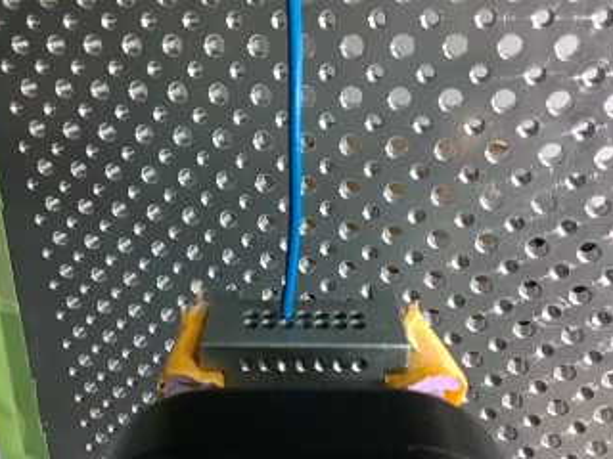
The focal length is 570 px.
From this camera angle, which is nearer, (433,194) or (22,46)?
(433,194)

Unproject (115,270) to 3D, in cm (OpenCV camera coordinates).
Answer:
(-10.4, 2.2, 31.2)

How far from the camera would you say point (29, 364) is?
0.360 m

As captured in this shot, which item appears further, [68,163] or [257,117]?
[68,163]

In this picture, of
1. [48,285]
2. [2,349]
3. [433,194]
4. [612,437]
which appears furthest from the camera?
[2,349]

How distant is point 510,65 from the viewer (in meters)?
0.223

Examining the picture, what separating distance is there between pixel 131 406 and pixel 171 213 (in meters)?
0.138

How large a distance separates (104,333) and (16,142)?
116 mm

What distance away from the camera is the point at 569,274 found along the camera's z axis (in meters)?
0.248

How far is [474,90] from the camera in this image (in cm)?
23.0

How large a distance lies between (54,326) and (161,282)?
0.084 m

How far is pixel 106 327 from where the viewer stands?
331mm

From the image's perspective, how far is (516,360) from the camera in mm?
272

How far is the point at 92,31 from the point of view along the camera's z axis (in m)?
0.263

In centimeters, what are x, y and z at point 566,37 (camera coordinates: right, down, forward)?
(9.4, -7.0, 21.5)

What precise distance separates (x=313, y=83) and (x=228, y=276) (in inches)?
4.25

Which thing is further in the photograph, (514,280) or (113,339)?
(113,339)

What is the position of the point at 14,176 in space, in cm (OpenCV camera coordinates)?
(-15.5, -2.8, 30.6)

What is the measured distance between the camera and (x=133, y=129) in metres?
0.276

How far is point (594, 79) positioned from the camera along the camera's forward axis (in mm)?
218

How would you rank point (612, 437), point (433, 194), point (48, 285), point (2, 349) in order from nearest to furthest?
point (433, 194), point (612, 437), point (48, 285), point (2, 349)

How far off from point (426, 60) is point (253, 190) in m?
0.096

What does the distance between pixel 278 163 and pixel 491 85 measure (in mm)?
96
